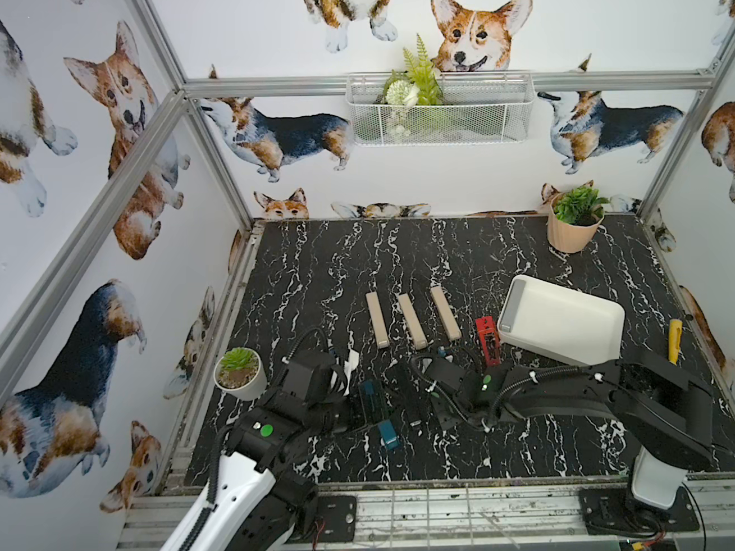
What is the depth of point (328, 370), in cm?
61.0
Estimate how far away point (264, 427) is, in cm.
53.9
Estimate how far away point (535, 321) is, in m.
1.029
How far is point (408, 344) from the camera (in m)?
0.983
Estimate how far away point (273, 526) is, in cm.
60.6
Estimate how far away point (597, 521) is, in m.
0.748
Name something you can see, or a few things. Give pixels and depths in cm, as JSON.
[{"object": "black plier", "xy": [414, 410], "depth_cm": 88.0}, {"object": "small white potted succulent", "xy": [240, 373], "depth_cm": 84.8}, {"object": "teal plier", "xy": [389, 437], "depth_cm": 82.4}, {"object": "beige plier", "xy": [380, 324], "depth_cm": 98.3}]
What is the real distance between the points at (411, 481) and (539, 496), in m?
0.244
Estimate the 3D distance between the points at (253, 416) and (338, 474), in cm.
33.4
